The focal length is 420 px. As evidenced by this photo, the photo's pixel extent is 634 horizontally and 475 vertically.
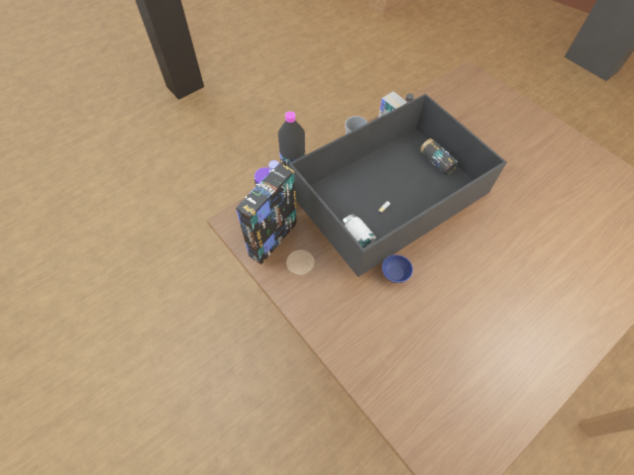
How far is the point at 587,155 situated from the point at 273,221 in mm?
1258

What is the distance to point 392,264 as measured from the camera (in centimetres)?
138.6

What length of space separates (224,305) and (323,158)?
1.062m

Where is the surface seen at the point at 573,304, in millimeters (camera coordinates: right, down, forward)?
(801, 209, 1328)

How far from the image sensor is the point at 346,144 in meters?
1.495

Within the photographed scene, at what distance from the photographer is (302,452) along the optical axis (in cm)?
183.4

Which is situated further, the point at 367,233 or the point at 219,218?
the point at 219,218

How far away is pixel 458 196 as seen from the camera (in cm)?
136.2

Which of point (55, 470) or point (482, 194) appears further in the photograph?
point (55, 470)

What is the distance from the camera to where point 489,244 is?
4.709 feet

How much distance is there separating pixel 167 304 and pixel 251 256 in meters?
0.999

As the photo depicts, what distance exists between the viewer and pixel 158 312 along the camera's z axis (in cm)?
215.6

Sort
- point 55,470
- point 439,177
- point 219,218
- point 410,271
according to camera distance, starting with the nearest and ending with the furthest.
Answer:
point 410,271, point 219,218, point 439,177, point 55,470

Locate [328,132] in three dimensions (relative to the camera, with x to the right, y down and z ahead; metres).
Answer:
(0.075, -0.697, 2.804)

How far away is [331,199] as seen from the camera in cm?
152.3

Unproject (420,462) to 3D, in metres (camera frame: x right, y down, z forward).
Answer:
(0.268, 0.584, 1.100)

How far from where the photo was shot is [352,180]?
5.144 feet

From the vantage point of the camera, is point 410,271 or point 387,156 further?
point 387,156

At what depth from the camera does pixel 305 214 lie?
1.493 m

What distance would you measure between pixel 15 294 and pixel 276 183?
5.954 feet

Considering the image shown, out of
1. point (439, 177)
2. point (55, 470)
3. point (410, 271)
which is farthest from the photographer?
point (55, 470)

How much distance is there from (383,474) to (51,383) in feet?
5.129

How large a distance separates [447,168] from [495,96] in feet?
1.741
